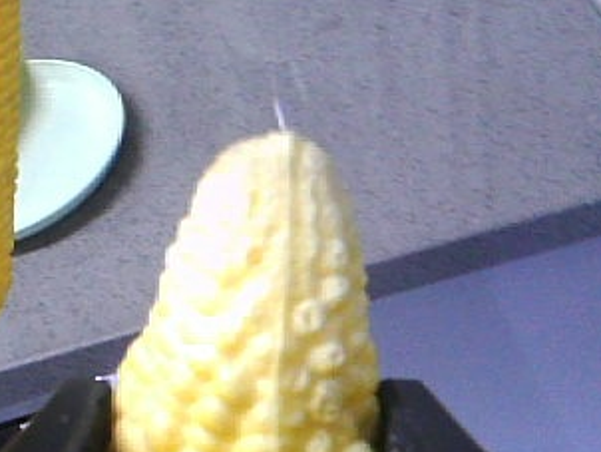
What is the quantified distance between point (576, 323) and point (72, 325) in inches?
13.40

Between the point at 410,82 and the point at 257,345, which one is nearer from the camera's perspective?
the point at 257,345

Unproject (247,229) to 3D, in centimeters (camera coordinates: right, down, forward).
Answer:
(-0.6, 0.0, 11.3)

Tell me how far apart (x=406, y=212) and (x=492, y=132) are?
90 mm

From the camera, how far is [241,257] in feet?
0.368

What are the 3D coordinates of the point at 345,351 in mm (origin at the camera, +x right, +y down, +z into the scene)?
(5, 14, 113)

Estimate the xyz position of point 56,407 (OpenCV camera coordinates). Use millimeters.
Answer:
(-26, 19, 105)

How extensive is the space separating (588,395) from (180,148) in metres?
0.353

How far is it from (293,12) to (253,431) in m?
0.740

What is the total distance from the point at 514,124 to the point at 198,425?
603mm

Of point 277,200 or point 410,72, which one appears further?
point 410,72

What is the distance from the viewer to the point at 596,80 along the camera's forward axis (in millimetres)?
699

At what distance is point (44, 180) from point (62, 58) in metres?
0.182

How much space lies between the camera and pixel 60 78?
2.558 feet

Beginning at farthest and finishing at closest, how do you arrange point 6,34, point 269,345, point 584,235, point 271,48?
1. point 271,48
2. point 584,235
3. point 6,34
4. point 269,345

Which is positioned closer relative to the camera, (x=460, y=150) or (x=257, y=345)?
(x=257, y=345)

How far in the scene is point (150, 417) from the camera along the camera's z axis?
113mm

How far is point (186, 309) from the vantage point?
11.4cm

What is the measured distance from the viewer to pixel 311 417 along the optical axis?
111 millimetres

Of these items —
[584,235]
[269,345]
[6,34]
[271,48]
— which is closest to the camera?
[269,345]

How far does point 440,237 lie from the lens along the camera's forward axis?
0.630 meters

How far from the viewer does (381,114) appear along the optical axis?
0.717 metres

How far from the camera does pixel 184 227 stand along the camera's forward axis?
4.71 inches
